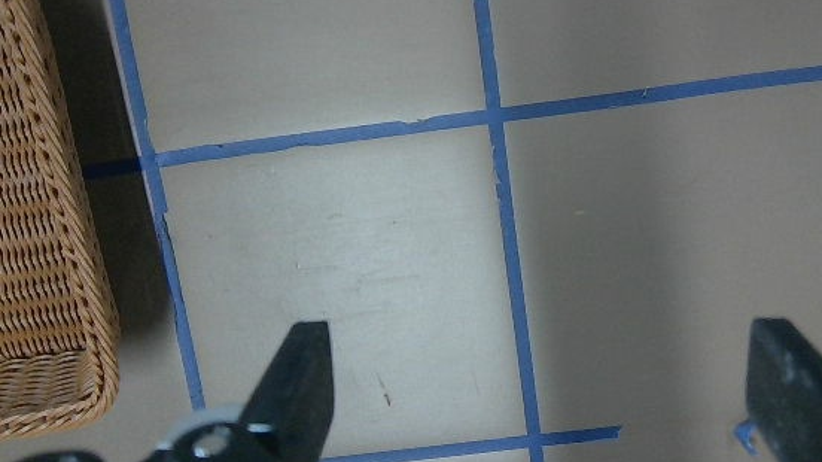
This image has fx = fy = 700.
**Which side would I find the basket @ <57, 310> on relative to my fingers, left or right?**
left

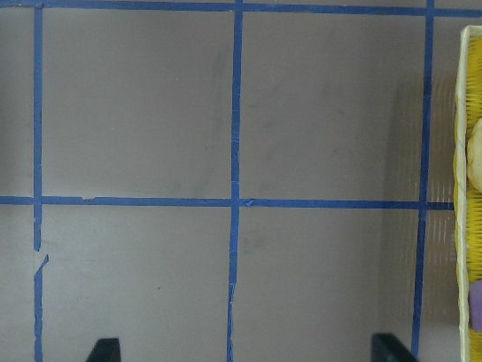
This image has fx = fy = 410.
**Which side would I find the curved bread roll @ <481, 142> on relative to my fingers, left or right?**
right

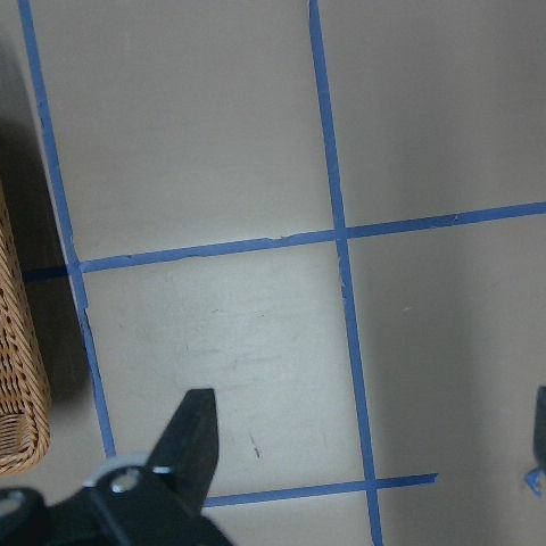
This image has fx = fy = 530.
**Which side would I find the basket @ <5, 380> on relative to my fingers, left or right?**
left

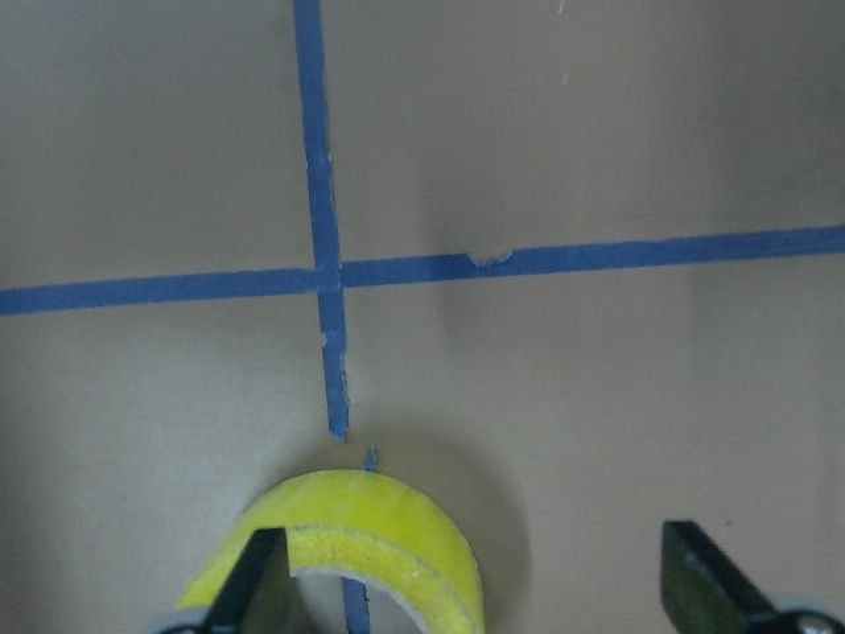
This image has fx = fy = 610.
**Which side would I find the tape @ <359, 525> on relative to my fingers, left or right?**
left

